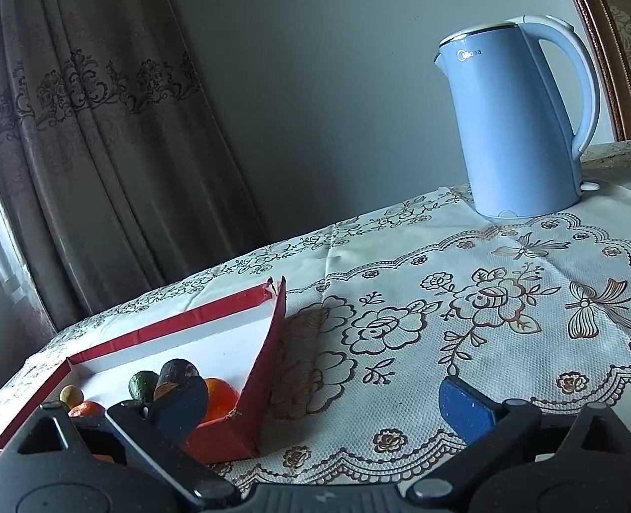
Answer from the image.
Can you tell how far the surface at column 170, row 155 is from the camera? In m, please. That's 1.182 meters.
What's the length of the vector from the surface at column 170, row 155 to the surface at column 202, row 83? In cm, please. Around 33.6 centimeters, point to point.
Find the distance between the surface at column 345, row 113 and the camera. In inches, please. Estimated at 42.8 inches.
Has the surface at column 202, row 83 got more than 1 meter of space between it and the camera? Yep.
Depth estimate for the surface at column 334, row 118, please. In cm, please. 111.3 centimeters.
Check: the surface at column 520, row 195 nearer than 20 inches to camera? Yep.
